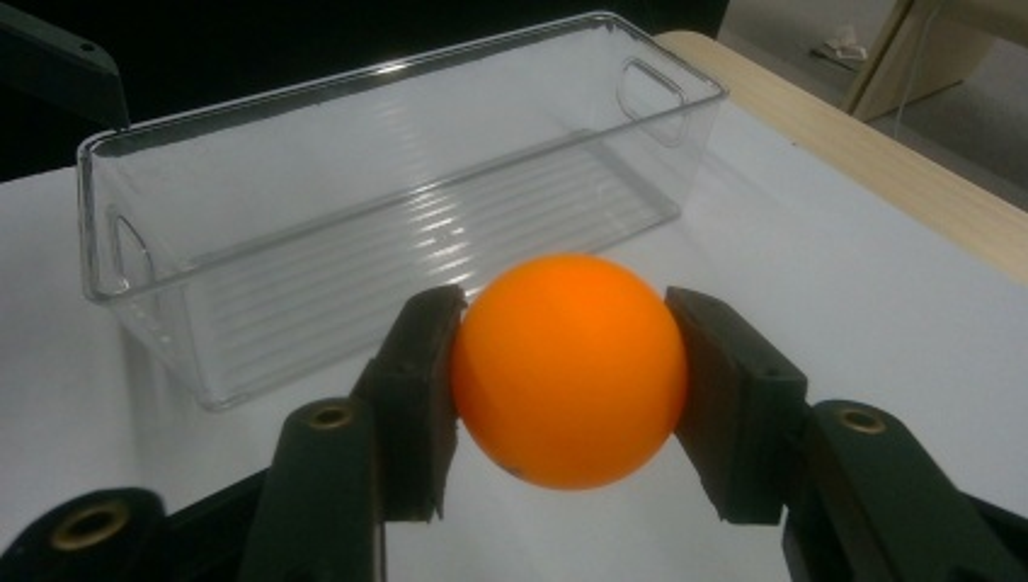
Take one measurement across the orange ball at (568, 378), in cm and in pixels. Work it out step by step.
Actual size ≈ 3.6 cm
Opposite edges: (568, 255), (568, 488)
Size in the image = 488 − 255 = 233 px
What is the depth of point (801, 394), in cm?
6.7
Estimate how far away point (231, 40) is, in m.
0.968
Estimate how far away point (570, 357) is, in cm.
7.4
